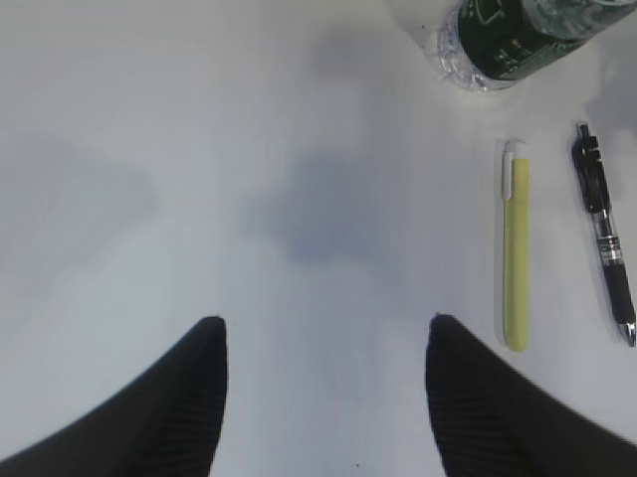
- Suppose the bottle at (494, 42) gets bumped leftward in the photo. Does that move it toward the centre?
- yes
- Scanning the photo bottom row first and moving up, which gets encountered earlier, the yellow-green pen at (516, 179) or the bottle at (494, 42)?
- the yellow-green pen
